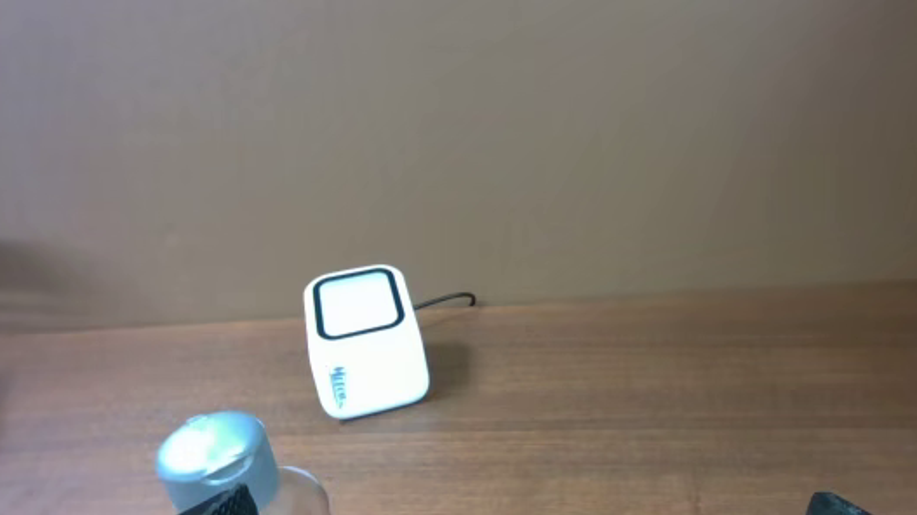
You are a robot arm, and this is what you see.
The breadth of the white scanner at [366, 347] is about nine centimetres.
Between the yellow bottle at [214, 454] and the white scanner at [366, 347], the distance is twenty-nine centimetres.
